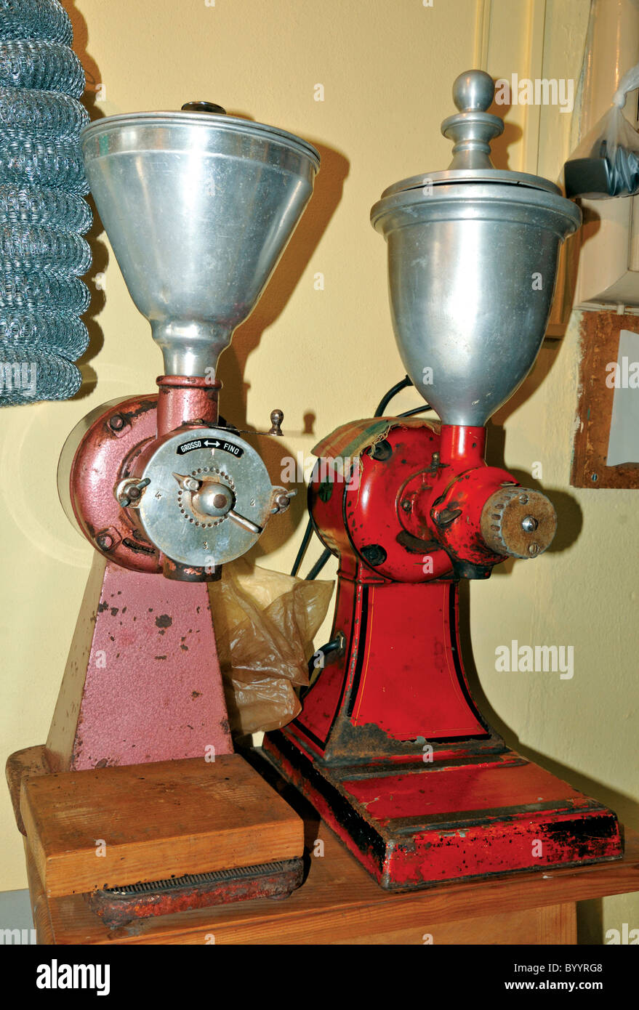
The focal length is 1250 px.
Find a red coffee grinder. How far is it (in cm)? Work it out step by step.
Position in the image: (441, 538)
Edge pixels: (416, 883), (471, 70)
Apparent span = √((471 − 416)² + (883 − 70)²) = 815 px
Actual span ≈ 71.2 cm
Depth = focal length × actual span / apparent span = 1250 × 71.2 / 815 = 109.2 cm
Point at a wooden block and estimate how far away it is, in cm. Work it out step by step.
Position in the image: (154, 823)
Edge pixels: (26, 831), (295, 815)
Apparent span = √((295 − 26)² + (831 − 815)²) = 269 px
Actual span ≈ 20.7 cm
Depth = focal length × actual span / apparent span = 1250 × 20.7 / 269 = 96.2 cm
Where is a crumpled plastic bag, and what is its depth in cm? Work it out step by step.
Position in the image: (265, 641)
Edge pixels: (256, 730), (269, 571)
Apparent span = √((269 − 256)² + (730 − 571)²) = 160 px
Actual span ≈ 15.8 cm
Depth = focal length × actual span / apparent span = 1250 × 15.8 / 160 = 123.4 cm
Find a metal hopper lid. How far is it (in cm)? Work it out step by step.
Position in the image: (472, 142)
Edge pixels: (466, 181), (483, 72)
Apparent span = √((483 − 466)² + (181 − 72)²) = 110 px
Actual span ≈ 9.7 cm
Depth = focal length × actual span / apparent span = 1250 × 9.7 / 110 = 110.2 cm
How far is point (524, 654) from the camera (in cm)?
149.7
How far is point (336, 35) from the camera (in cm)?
134.6
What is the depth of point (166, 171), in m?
0.972
